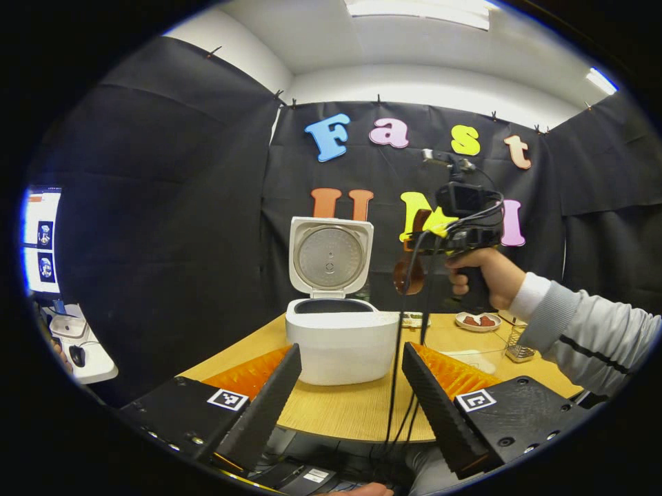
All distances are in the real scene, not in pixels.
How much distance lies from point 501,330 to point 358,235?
25.20 inches

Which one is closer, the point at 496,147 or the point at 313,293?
the point at 313,293

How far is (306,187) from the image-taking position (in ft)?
3.591

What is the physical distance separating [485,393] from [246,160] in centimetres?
115.9

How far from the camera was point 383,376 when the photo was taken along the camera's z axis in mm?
383

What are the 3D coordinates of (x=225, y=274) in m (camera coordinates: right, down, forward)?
(-0.475, 0.130, 0.896)

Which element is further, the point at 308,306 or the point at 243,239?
the point at 243,239

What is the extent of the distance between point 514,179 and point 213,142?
152.0cm

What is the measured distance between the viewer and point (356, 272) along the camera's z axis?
0.616m

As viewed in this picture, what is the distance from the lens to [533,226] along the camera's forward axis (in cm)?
79.8

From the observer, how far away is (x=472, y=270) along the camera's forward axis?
0.249 metres

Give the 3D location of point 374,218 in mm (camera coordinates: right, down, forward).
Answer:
(209, -166, 1040)

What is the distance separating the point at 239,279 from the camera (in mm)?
971

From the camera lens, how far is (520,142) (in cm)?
79.7

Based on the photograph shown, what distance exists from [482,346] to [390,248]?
0.654 m

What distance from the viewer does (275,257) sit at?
109.4cm
